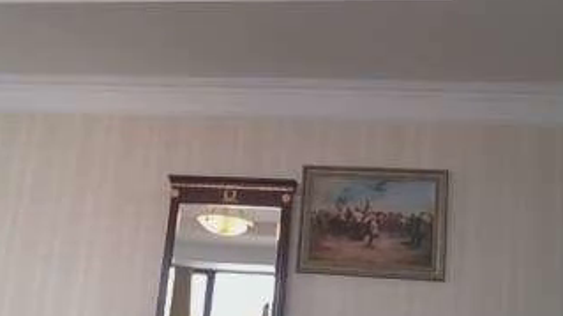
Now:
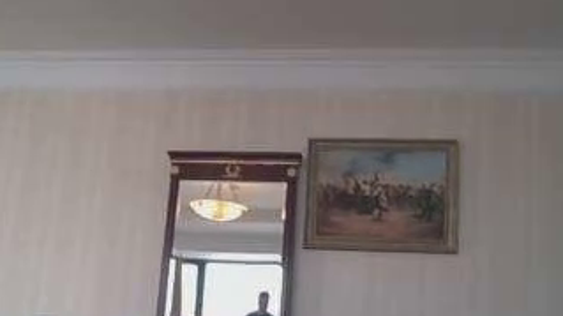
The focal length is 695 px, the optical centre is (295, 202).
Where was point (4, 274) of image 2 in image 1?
[11, 289]
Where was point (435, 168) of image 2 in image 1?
[424, 197]
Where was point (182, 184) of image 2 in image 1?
[182, 207]
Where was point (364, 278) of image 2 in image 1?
[353, 302]
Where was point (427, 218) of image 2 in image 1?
[416, 245]
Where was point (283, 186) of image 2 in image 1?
[278, 211]
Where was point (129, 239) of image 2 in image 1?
[130, 258]
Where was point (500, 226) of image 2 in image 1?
[486, 256]
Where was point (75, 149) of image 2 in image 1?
[81, 170]
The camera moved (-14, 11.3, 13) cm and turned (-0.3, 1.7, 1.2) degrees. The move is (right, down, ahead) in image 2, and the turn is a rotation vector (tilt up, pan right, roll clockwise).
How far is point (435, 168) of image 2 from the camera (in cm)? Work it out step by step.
Same point in image 1: (424, 197)
Lens distortion: small
With the camera's turn undone = (424, 197) rotated by (0.3, -1.7, -1.2) degrees = (403, 191)
Shift in x = 403 - 435 = -32 px
Pixels from centre = 403 - 295 = 108 px
Depth = (focal length * move right - pixels from centre * move ahead) / shift = (695 * (-14) - 108 * 13) / (-32) = (-9730 - 1404) / (-32) = -11134 / (-32) = 347.9 cm
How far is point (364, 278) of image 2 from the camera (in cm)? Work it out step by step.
Same point in image 1: (353, 302)
Lens distortion: small
With the camera's turn undone = (353, 302) rotated by (0.3, -1.7, -1.2) degrees = (334, 297)
Shift in x = 334 - 364 = -30 px
Pixels from centre = 334 - 295 = 39 px
Depth = (focal length * move right - pixels from centre * move ahead) / shift = (695 * (-14) - 39 * 13) / (-30) = (-9730 - 507) / (-30) = -10237 / (-30) = 341.2 cm
